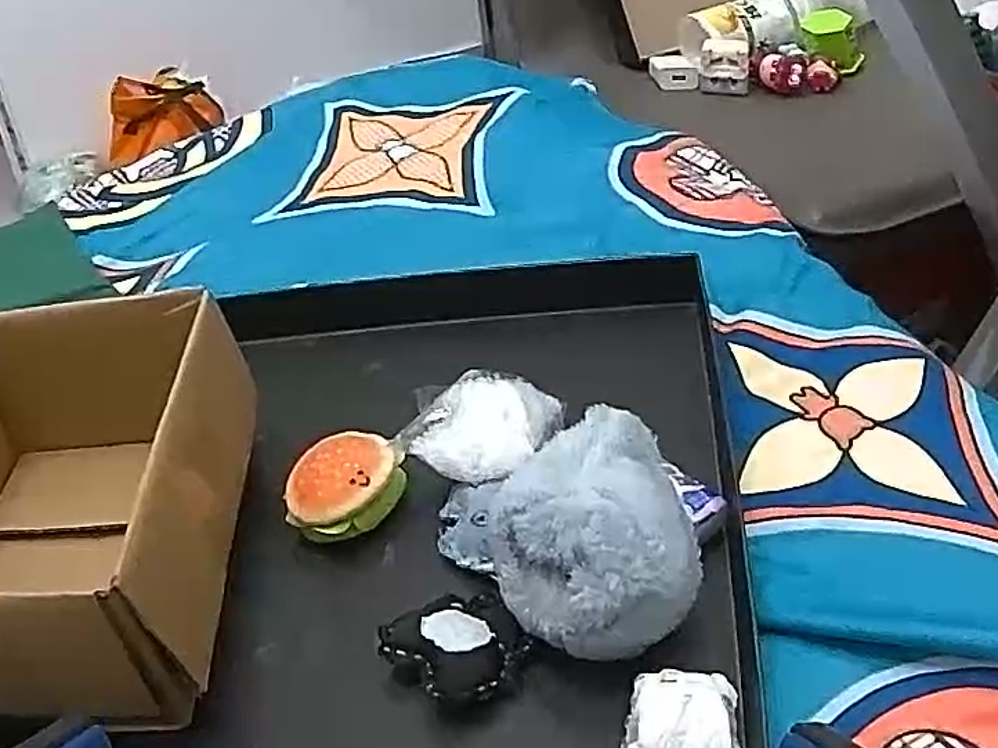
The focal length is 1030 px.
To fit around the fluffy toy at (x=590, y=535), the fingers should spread 0.082 meters.
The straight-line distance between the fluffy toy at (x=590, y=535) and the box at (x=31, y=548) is 0.305 meters.
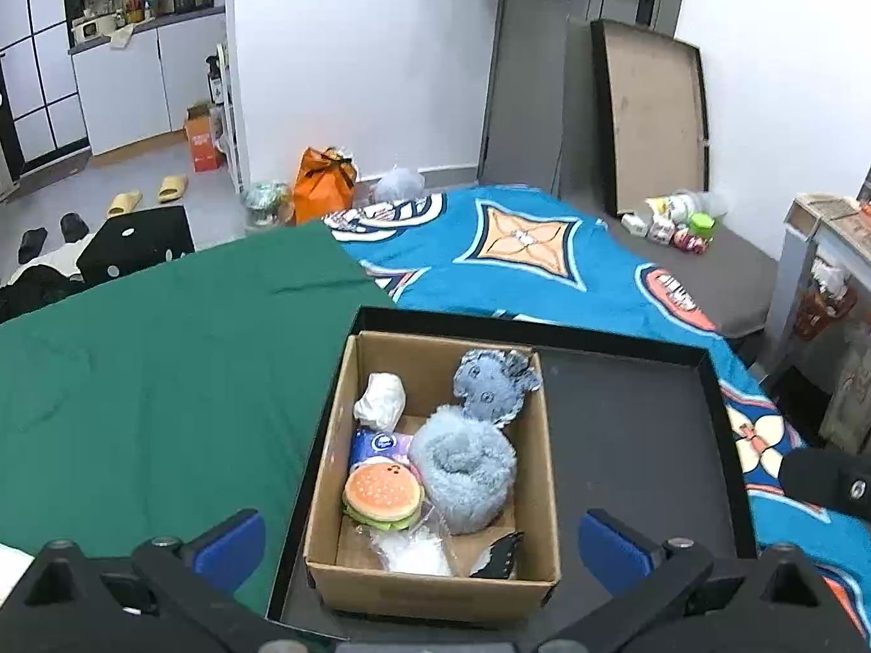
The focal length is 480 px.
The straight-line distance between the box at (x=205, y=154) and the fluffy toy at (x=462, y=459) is 2.112 meters.
